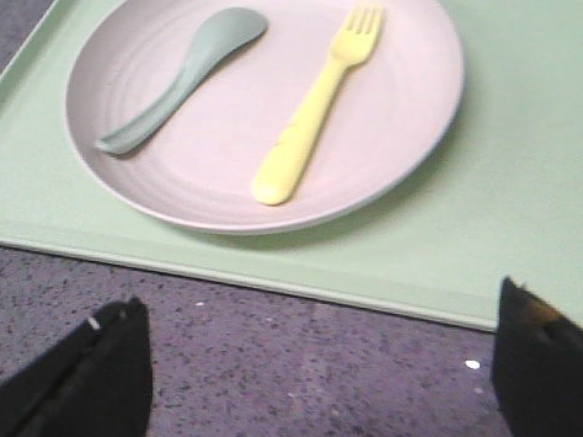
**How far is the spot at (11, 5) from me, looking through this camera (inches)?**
17.9 inches

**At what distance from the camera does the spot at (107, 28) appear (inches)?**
14.8 inches

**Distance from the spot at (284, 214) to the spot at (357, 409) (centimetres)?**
10.1 centimetres

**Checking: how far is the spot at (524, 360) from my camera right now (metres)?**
0.101 metres

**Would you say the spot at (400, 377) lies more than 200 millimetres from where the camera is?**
Yes

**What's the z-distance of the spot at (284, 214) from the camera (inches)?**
12.3 inches

